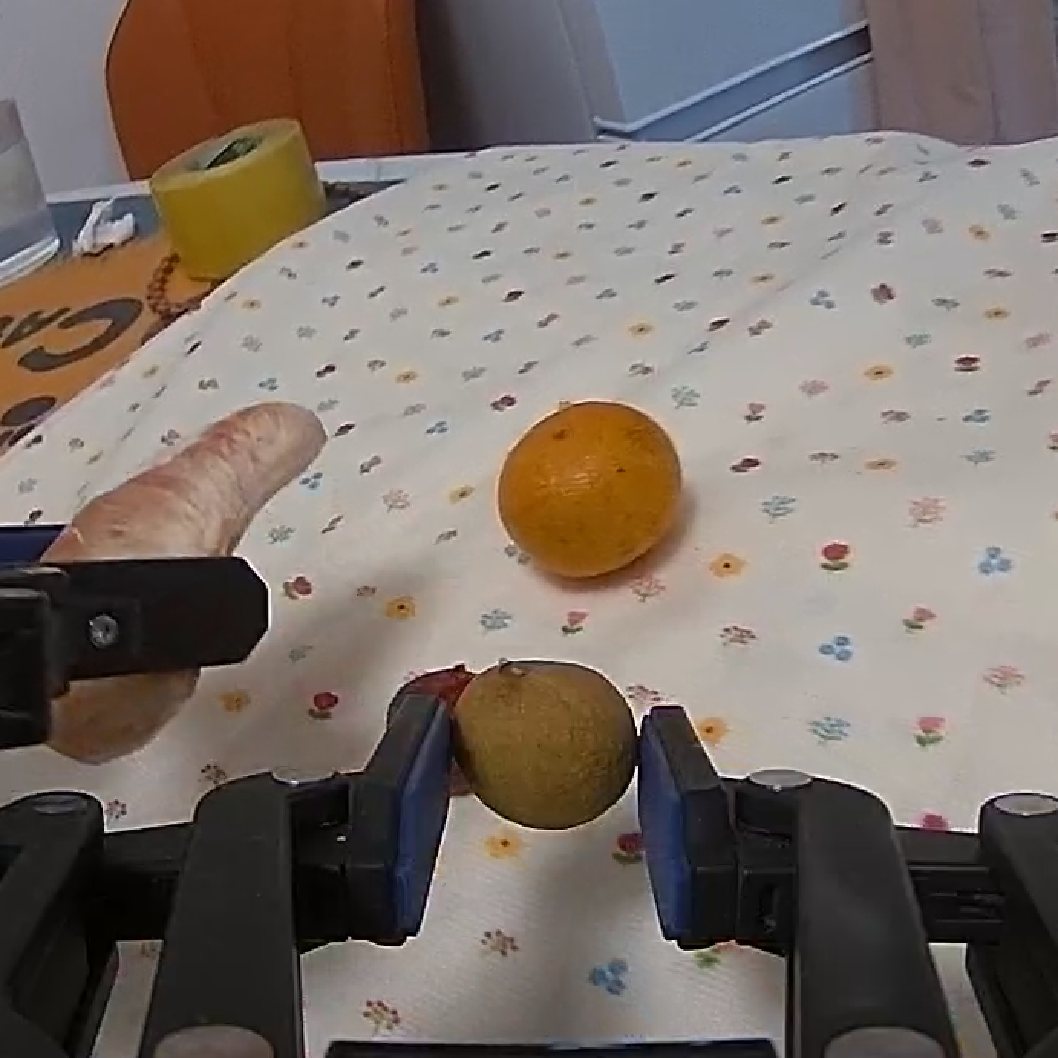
If a depth map placed the small brown round fruit at (539,731) at the distance where the bigger orange at (591,483) really is, would the mapped distance for the small brown round fruit at (539,731) be too high or too low?
Answer: too high
If your eyes travel up the frame, which of the bigger orange at (591,483) or the small brown round fruit at (539,731) is the final one they meet?
Answer: the bigger orange
If you moved straight from the lens to each object at the same pace, which trip, to the bigger orange at (591,483) or the small brown round fruit at (539,731), would be quicker?
Answer: the small brown round fruit
